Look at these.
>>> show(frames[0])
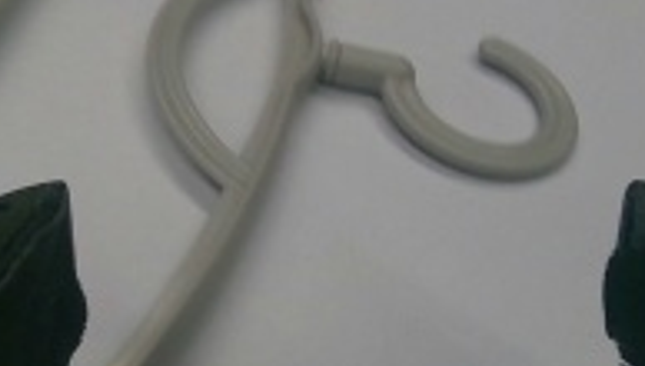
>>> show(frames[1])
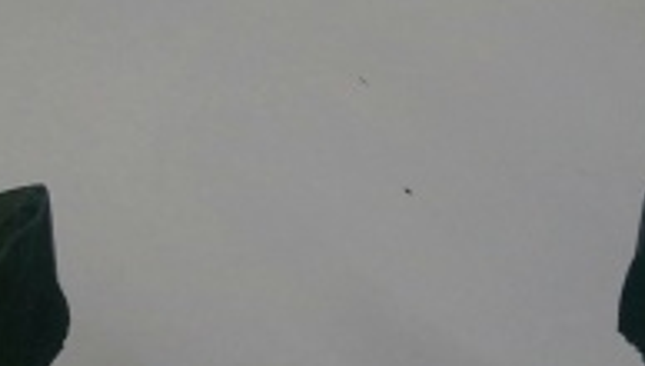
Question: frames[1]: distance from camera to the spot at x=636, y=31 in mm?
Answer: It's roughly 328mm from the lens.

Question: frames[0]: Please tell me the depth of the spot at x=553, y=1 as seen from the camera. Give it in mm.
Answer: Approximately 287mm.

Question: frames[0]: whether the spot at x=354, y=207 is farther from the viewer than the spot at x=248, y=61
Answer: No

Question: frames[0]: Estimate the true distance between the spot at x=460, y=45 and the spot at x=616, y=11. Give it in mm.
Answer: Around 79mm.

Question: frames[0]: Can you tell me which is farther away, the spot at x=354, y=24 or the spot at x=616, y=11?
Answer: The spot at x=616, y=11.

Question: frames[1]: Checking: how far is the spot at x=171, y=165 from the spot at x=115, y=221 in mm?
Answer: It comes to 26mm.

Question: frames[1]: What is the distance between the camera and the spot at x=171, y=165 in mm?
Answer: Its depth is about 201mm.

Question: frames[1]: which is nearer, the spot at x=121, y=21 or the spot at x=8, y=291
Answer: The spot at x=8, y=291 is nearer.

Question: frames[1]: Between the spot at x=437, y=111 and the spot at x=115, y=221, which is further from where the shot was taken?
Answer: The spot at x=437, y=111, I'd say.

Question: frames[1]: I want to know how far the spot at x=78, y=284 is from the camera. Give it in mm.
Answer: The depth is 167mm.

